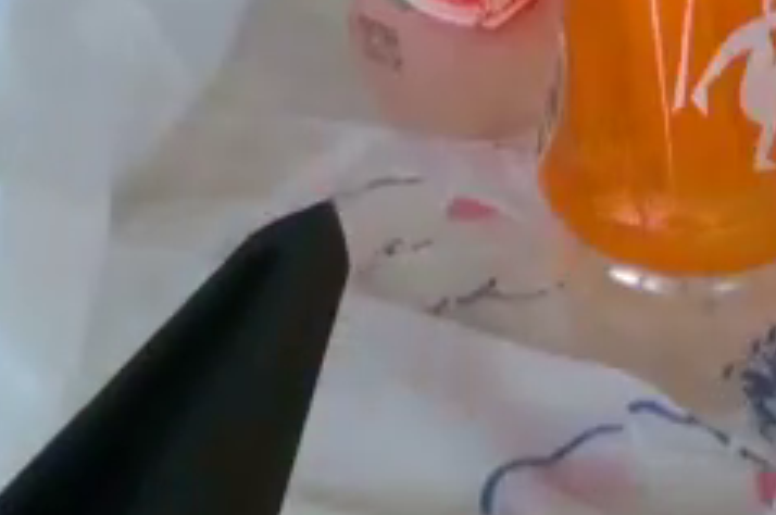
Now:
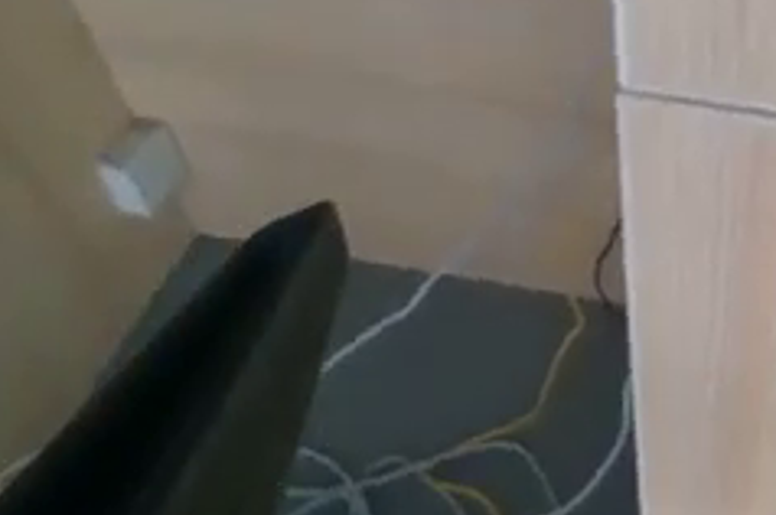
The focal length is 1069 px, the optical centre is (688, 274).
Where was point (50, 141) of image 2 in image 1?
out of view
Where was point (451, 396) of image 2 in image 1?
out of view
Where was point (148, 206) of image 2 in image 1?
out of view
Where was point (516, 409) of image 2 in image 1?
out of view
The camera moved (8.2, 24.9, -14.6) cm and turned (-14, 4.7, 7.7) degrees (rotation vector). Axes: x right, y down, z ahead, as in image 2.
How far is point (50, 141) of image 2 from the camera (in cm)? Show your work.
Match in image 1: out of view, so can't triangulate
Depth by eye ≈ 117.6 cm
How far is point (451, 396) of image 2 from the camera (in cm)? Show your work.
Match in image 1: out of view, so can't triangulate
Depth by eye ≈ 123.8 cm
